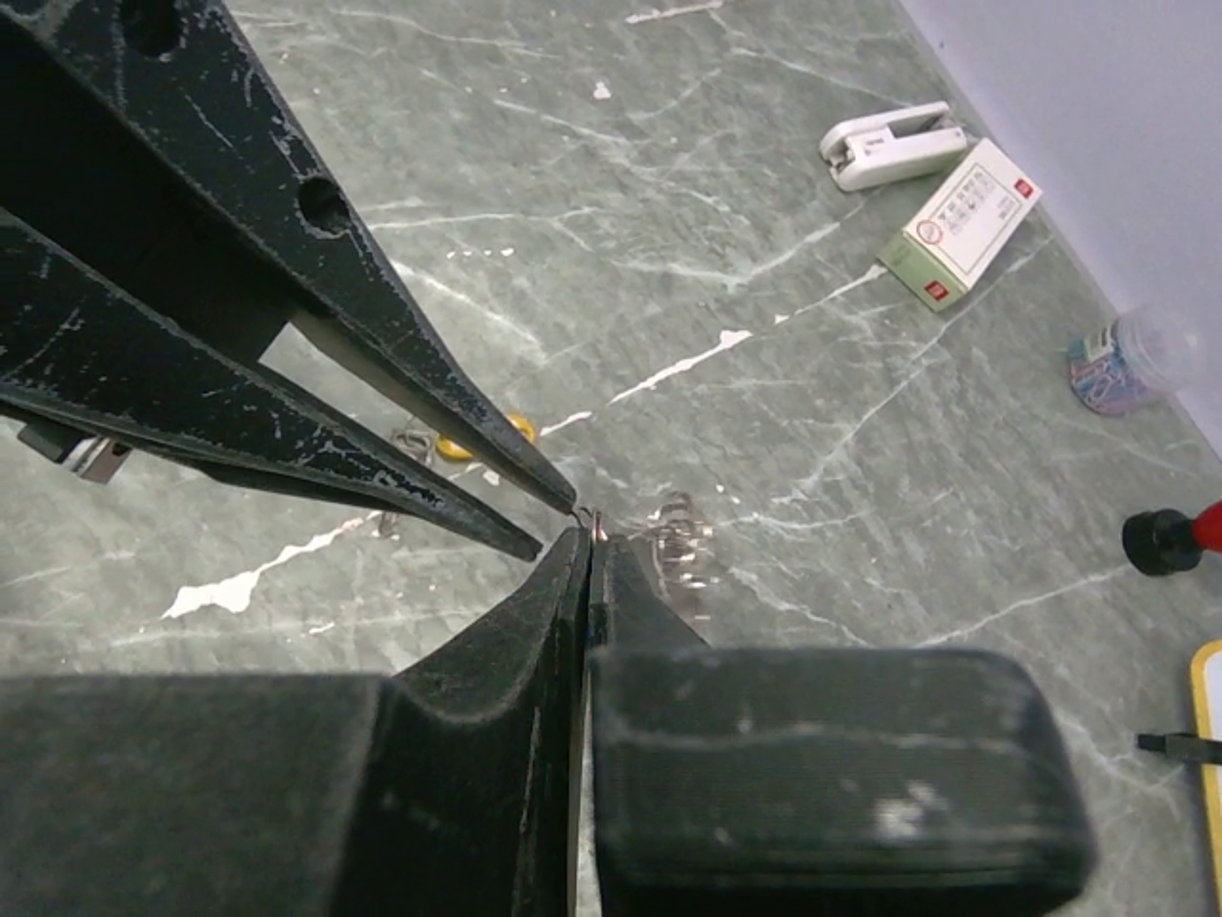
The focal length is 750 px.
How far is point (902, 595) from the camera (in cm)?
41.8
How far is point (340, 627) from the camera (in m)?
0.33
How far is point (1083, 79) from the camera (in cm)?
51.4
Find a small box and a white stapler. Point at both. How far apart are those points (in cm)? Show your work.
Small box: pixel (951, 239), depth ≈ 46.3 cm
White stapler: pixel (884, 148), depth ≈ 48.1 cm
Offset across the image ≈ 7.3 cm
Depth offset = 48.1 - 46.3 = 1.8 cm
Straight-line distance = √(offset across the image² + depth offset²) = √(7.3² + 1.8²) = 7.5 cm
